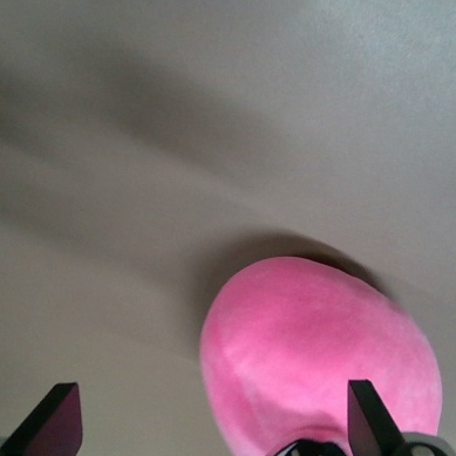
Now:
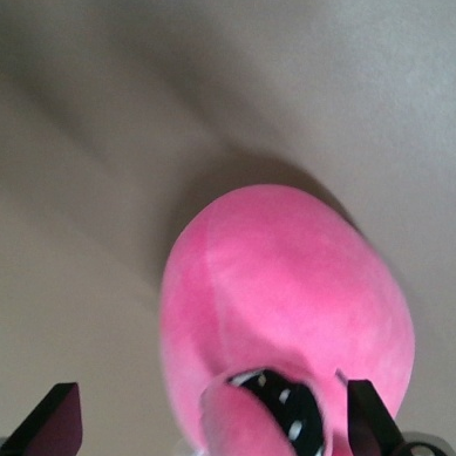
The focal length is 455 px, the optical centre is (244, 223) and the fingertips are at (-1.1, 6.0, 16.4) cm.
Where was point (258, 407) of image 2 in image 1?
out of view
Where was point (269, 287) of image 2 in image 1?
[280, 366]
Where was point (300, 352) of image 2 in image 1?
[324, 411]
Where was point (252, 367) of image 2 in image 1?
[287, 441]
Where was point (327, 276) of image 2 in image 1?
[327, 338]
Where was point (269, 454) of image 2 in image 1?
out of view
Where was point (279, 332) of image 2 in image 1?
[301, 401]
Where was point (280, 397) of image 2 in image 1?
out of view
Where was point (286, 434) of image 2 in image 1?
out of view
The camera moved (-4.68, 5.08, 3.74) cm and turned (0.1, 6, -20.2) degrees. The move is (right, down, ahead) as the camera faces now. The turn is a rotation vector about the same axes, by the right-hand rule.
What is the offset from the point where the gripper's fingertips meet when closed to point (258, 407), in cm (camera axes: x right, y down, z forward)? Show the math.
In image 1: out of view, so can't triangulate
Depth ≈ 19.2 cm
Right of the camera = (x - centre x) * depth / focal length = (258 - 244) * 19.2 / 455 = 0.6 cm
Down from the camera = (y - centre y) * depth / focal length = (407 - 223) * 19.2 / 455 = 7.8 cm
Offset = (right, down, depth) - fingertips = (0.6, 7.8, 19.2) - (-1.1, 6.0, 16.4) = (1.7, 1.8, 2.8) cm
Between the fingers? no
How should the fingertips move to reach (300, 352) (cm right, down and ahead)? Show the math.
In image 1: (324, 411)
Lens distortion: small
Without the rotation = (324, 411) rotated by (-0.1, -6, 20.2) degrees = (207, 419)
Parallax in x = 207 - 300 = -93 px
Pixels from centre = 207 - 244 = -37 px
Depth = (focal length * move right - pixels from centre * move ahead) / parallax = (455 * (-4.68) - (-37) * 3.74) / (-93) = (-2129.4 - (-138.38)) / (-93) = -1991.02 / (-93) = 21.4 cm
Right of the camera = (x - centre x) * depth / focal length = (300 - 244) * 21.4 / 455 = 2.6 cm
Down from the camera = (y - centre y) * depth / focal length = (352 - 223) * 21.4 / 455 = 6.1 cm
Offset = (right, down, depth) - fingertips = (2.6, 6.1, 21.4) - (-1.1, 6.0, 16.4) = (3.7, 0.1, 5.0) cm
Between the fingers? no
